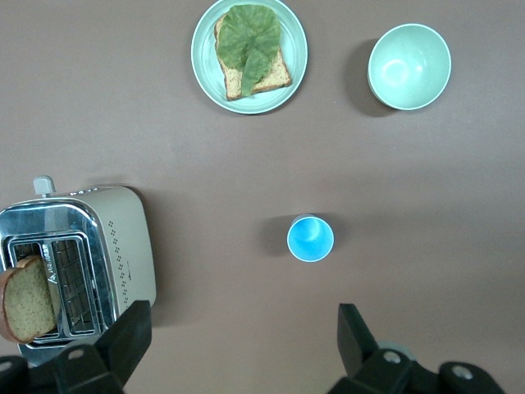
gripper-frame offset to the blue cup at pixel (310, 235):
Right by 0.10 m, down by 0.04 m and forward by 0.44 m
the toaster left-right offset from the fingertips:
Left by 0.23 m
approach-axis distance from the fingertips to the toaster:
0.27 m
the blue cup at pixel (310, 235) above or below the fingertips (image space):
Above
